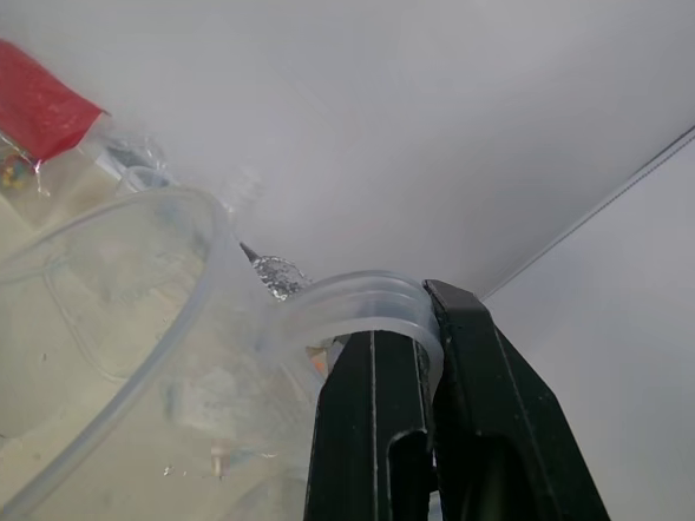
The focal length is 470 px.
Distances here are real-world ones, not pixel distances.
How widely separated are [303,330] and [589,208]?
3.011ft

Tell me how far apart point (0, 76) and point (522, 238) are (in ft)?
2.663

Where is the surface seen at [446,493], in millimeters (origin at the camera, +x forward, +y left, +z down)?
(68, -15, 34)

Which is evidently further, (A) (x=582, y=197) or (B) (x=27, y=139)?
(A) (x=582, y=197)

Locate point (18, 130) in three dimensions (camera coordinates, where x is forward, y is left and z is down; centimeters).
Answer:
(41.9, 30.4, -12.0)

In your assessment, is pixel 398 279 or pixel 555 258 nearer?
pixel 398 279

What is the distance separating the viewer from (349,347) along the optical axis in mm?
71

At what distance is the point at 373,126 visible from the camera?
0.703 meters

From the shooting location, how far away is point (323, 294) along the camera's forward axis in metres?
0.081

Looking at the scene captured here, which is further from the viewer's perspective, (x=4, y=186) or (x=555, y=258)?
(x=555, y=258)

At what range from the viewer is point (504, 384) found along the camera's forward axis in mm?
65

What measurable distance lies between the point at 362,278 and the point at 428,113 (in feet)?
2.198

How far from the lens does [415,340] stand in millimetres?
73

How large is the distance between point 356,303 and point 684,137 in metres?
0.937

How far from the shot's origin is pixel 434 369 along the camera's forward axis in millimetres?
73

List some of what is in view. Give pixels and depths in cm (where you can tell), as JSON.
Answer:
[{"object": "red packet", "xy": [26, 98], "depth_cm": 44.9}, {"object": "clear plastic cup", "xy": [109, 340]}]

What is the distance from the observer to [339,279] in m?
0.083

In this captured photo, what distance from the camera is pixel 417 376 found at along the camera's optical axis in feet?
0.217
